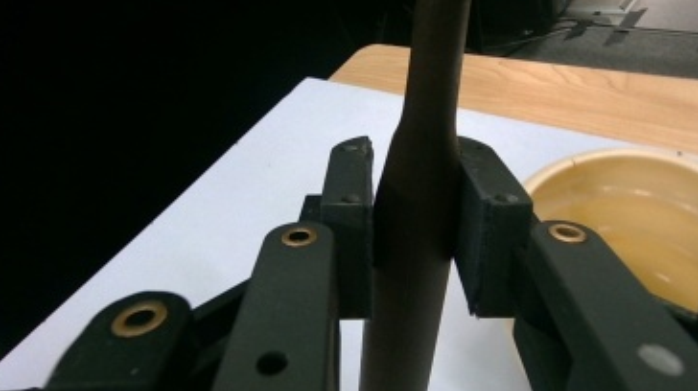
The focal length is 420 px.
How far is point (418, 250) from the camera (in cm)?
8.8
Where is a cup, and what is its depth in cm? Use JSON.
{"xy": [683, 221], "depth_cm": 18.0}
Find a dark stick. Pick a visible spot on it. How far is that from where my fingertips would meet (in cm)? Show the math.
Where the fingertips would meet: pixel (412, 206), depth ≈ 11.2 cm
Dark stick: pixel (417, 192), depth ≈ 8.7 cm
Ahead = object depth − fingertip depth = 8.7 − 11.2 = -2.5 cm
Right of the fingertips ≈ -0.1 cm
Down from the fingertips ≈ -0.4 cm
Total distance = √(ahead² + right² + down²) = √((-2.5)² + (-0.1)² + (-0.4)²) = 2.5 cm
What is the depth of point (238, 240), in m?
0.370
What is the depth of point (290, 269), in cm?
6.4
